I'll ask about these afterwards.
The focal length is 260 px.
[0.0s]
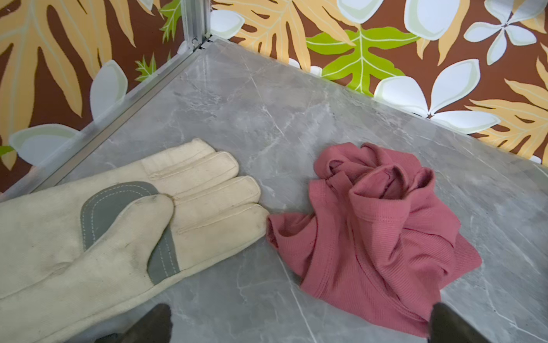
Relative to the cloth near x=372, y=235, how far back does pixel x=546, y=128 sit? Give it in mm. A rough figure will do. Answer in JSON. {"value_mm": 194}
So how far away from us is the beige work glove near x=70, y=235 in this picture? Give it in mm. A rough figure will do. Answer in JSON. {"value_mm": 246}
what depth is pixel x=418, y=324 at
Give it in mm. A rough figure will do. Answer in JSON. {"value_mm": 229}
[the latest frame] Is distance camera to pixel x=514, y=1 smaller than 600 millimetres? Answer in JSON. {"value": true}
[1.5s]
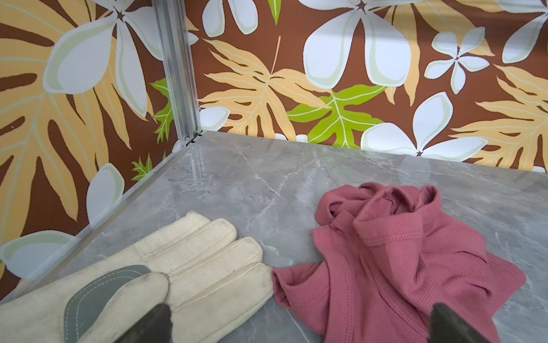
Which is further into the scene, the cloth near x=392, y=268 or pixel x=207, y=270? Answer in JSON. {"value": "pixel x=207, y=270"}
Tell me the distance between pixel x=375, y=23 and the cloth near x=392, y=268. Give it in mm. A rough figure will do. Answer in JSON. {"value_mm": 377}
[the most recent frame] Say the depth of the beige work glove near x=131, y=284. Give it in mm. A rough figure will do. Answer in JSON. {"value_mm": 236}
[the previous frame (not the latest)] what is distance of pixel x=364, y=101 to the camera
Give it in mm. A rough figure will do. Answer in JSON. {"value_mm": 452}
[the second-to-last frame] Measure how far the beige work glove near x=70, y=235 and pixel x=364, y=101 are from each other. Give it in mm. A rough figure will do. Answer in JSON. {"value_mm": 431}
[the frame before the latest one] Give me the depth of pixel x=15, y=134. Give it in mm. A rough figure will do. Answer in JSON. {"value_mm": 304}
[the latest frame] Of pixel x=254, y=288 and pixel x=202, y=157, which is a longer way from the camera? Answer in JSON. {"value": "pixel x=202, y=157"}
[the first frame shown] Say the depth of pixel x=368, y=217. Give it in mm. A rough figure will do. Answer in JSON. {"value_mm": 230}
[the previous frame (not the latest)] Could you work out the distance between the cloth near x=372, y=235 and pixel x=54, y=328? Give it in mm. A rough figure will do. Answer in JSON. {"value_mm": 252}
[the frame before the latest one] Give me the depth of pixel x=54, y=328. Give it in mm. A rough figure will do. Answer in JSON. {"value_mm": 205}
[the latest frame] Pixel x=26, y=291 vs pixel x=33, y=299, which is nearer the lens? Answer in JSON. {"value": "pixel x=33, y=299"}
